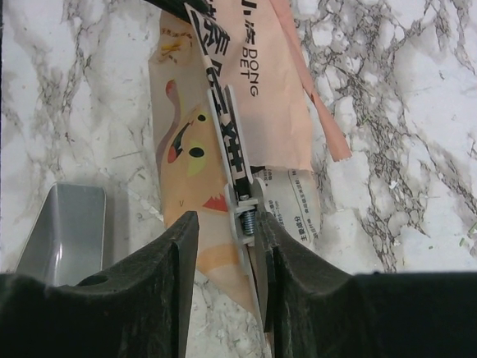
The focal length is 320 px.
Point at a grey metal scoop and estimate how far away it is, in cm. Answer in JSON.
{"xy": [63, 250], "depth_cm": 31.4}
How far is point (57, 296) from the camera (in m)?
0.038
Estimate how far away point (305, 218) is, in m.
0.231
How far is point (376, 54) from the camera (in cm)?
33.7
